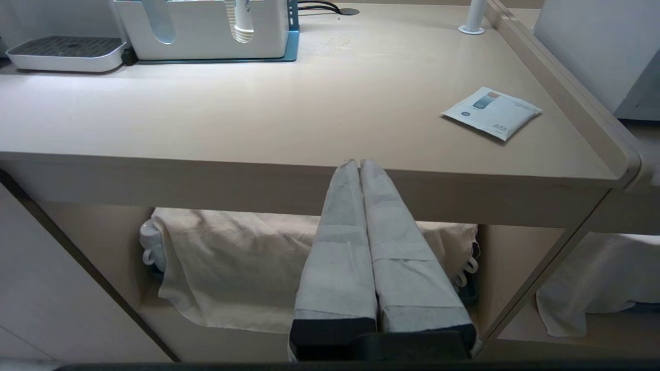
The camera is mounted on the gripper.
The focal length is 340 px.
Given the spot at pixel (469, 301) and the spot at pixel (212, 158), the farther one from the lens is the spot at pixel (469, 301).
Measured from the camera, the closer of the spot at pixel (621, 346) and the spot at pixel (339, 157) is the spot at pixel (339, 157).
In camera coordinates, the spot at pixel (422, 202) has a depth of 17.3 inches.
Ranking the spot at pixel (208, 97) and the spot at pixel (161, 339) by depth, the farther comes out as the spot at pixel (161, 339).
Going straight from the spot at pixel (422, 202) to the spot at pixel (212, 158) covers 10.7 inches.
